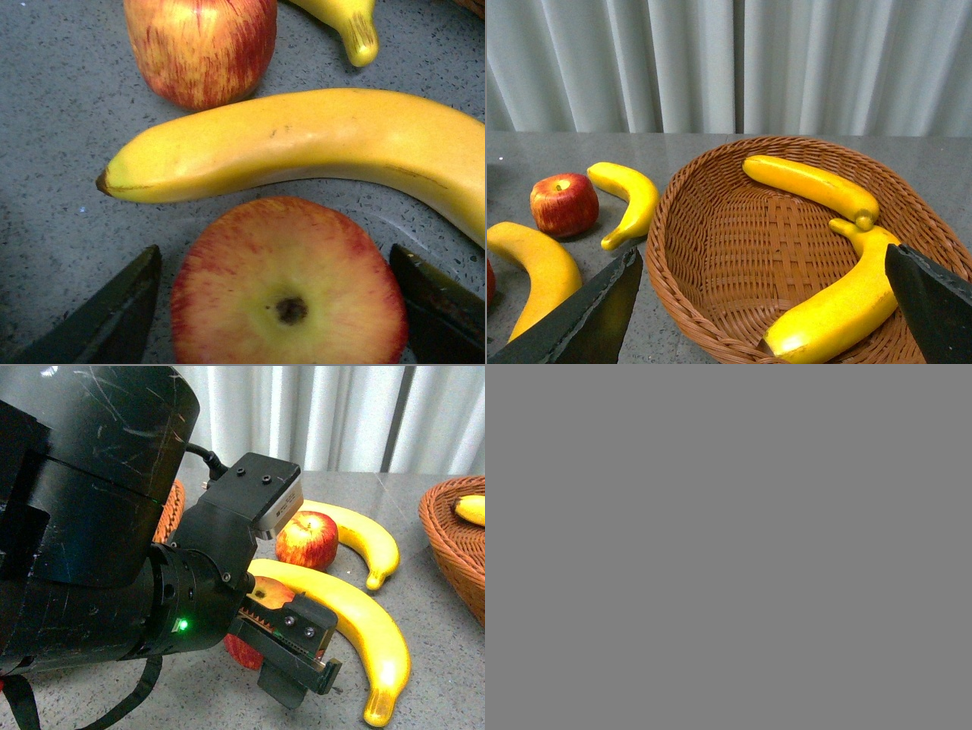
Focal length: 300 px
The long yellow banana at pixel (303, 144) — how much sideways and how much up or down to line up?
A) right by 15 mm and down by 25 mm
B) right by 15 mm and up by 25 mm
B) right by 15 mm and up by 25 mm
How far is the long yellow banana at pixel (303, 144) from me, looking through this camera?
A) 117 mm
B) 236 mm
A) 117 mm
